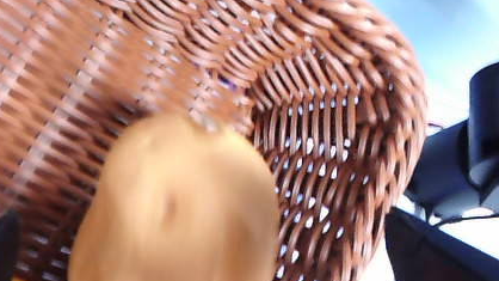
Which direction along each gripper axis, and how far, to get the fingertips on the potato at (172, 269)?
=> left 1.1 cm, down 4.8 cm, forward 4.9 cm
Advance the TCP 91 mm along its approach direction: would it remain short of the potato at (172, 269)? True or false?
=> false
